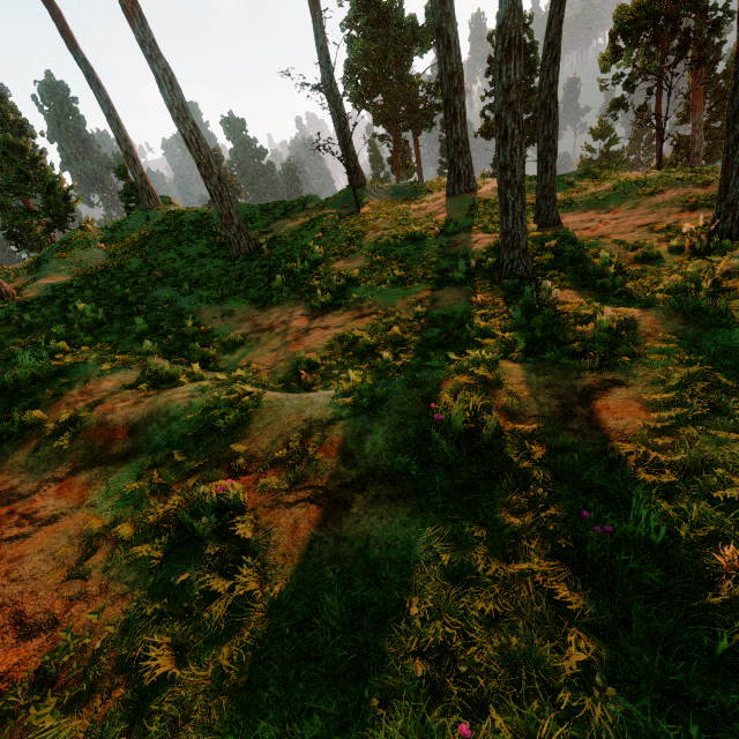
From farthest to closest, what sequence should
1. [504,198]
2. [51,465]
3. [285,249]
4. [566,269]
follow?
[285,249] → [566,269] → [504,198] → [51,465]

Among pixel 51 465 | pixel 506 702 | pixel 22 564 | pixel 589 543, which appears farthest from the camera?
pixel 51 465

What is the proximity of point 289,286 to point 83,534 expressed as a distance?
968cm

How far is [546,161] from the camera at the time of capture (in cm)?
1219

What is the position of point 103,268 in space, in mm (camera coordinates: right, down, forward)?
(-11784, -4473, 16359)

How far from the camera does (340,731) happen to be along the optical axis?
1.97 m

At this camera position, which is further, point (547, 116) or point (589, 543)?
point (547, 116)

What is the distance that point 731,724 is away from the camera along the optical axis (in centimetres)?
167

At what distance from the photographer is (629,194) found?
1370cm

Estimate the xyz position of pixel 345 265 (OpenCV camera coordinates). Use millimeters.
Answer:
(-817, -3606, 12750)

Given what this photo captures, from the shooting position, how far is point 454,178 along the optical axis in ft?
59.4

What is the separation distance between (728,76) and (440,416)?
73.0m

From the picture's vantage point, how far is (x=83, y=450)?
478 cm

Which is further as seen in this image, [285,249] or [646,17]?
[646,17]

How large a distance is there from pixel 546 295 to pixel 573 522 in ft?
17.4

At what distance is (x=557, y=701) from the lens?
5.93 feet

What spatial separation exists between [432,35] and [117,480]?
64.7 metres

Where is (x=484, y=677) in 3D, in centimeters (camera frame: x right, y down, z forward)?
(63, 169, 202)

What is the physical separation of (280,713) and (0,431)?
5691 millimetres

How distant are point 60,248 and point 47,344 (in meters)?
13.6

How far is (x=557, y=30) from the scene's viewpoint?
10672mm

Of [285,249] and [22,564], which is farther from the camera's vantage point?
[285,249]

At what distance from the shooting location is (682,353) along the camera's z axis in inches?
162
